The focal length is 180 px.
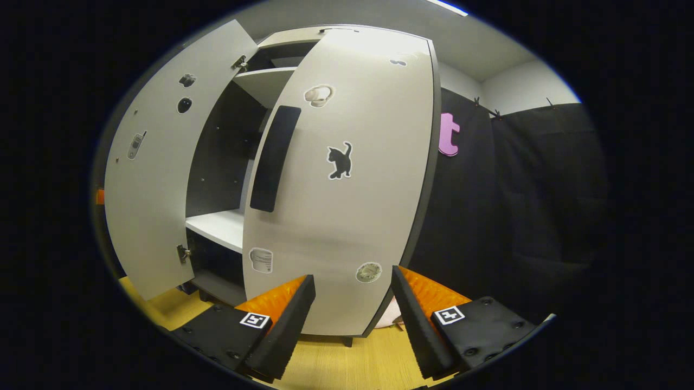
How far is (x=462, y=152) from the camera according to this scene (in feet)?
3.176

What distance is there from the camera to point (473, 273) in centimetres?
75.8

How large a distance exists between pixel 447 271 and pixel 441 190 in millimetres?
592

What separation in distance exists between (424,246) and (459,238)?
245 millimetres

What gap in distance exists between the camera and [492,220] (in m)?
0.774

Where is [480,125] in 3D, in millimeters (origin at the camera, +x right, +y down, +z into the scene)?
(1028, -652, 932)

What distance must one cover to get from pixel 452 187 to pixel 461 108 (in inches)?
31.26

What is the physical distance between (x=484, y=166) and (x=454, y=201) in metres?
0.372

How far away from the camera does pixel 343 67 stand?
311 mm

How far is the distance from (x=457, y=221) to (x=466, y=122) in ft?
2.854

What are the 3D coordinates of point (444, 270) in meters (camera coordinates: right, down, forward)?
(0.630, 0.528, 0.915)

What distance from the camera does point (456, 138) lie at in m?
0.984

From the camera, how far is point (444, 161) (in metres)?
0.972

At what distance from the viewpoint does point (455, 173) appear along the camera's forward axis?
96.6 cm

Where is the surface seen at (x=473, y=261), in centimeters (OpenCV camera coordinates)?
(77.1, 43.6, 79.0)

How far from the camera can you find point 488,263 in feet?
2.302

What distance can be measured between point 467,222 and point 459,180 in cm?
31.9

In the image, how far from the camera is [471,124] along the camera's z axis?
974mm
